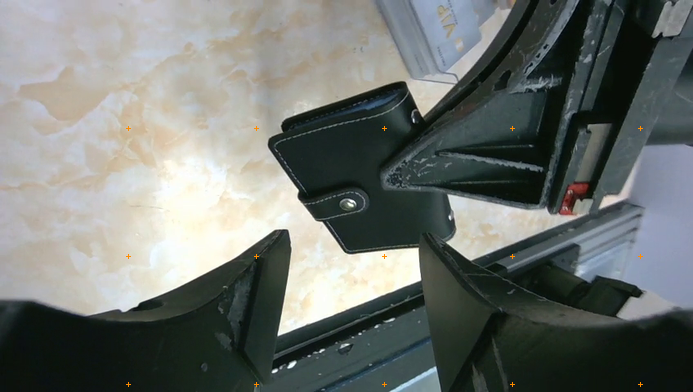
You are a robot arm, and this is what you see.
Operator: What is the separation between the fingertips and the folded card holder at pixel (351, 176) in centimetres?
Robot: 5.3
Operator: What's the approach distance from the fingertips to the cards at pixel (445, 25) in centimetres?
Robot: 22.0
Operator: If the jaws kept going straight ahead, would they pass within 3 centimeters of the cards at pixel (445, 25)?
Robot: no
